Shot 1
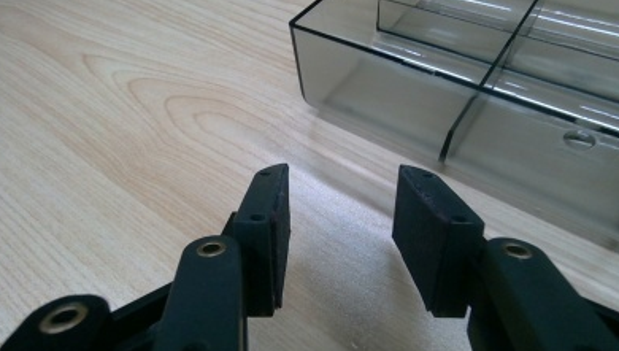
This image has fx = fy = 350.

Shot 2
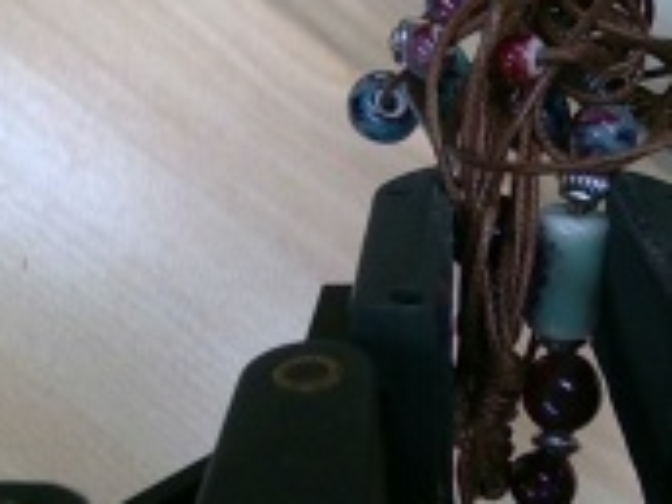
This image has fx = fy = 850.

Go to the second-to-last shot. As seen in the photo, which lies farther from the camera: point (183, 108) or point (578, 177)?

point (183, 108)

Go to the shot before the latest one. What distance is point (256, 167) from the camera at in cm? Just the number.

14.1

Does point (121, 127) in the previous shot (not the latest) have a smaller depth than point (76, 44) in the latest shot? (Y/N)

Y

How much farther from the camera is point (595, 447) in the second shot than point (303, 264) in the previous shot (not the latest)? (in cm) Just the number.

8.3

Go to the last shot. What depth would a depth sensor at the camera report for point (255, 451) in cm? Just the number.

6.4

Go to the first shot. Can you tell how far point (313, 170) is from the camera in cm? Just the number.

13.7

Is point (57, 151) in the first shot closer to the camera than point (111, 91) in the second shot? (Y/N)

Y

